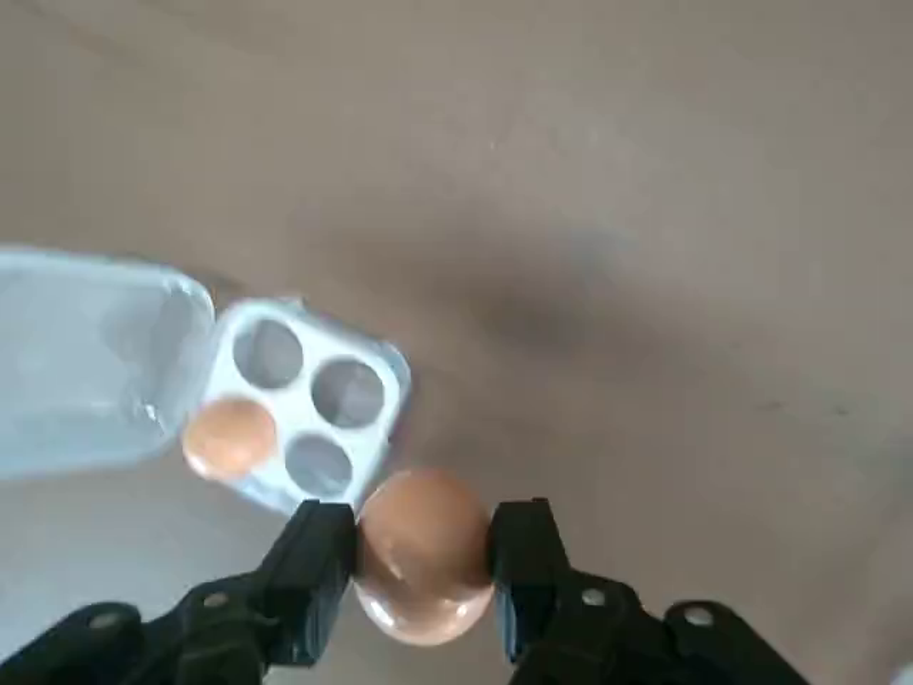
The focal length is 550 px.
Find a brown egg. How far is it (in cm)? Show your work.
Pixel: (422, 584)
Endpoints: (417, 472), (427, 645)
Size in pixels = √((427 − 417)² + (645 − 472)²) = 173 px
True size ≈ 4.0 cm
Depth = focal length × true size / size in pixels = 550 × 4.0 / 173 = 12.7 cm
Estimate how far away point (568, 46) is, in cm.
25.7
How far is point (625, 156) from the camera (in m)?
0.26
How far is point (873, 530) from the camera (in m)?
0.29
